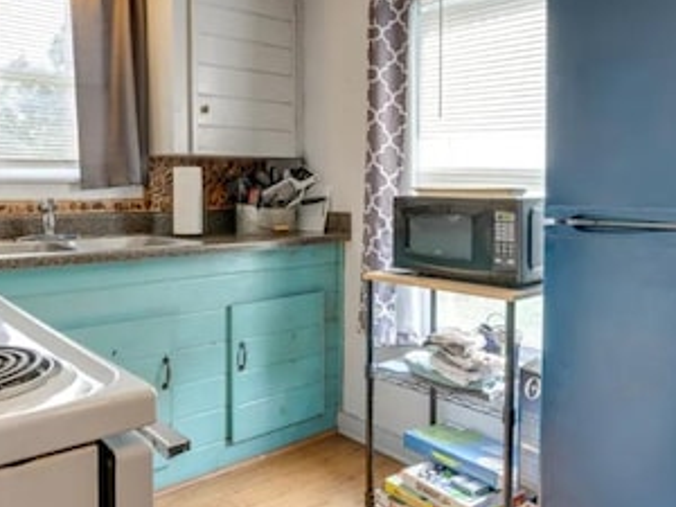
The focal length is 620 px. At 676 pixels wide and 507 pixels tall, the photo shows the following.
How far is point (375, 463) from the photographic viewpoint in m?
2.70

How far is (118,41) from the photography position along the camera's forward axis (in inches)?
106

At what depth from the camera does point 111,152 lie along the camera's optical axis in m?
2.74

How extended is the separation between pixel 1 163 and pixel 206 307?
108cm

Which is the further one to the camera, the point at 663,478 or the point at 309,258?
the point at 309,258

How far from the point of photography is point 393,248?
234 centimetres

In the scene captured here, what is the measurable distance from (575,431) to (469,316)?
117 centimetres

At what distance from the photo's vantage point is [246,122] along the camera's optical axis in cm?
289

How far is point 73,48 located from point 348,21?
125 cm

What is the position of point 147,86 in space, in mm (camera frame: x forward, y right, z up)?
(2816, -905, 790)

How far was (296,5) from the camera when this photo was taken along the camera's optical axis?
3018mm

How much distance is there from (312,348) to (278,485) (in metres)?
0.62

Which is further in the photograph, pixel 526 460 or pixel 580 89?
pixel 526 460

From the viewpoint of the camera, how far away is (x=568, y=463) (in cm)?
141

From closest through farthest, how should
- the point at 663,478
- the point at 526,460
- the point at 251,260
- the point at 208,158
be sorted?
the point at 663,478
the point at 526,460
the point at 251,260
the point at 208,158

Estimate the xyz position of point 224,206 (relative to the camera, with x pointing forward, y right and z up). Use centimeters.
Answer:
(314, -60, 25)

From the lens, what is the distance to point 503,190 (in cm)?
203

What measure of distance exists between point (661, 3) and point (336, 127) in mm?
1833

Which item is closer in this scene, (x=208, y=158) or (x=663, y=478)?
(x=663, y=478)

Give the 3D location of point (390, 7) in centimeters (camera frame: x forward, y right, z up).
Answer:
(253, 21, 102)

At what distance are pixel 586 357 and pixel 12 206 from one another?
2256mm

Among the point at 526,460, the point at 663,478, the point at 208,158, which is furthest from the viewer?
the point at 208,158

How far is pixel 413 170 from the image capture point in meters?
2.64
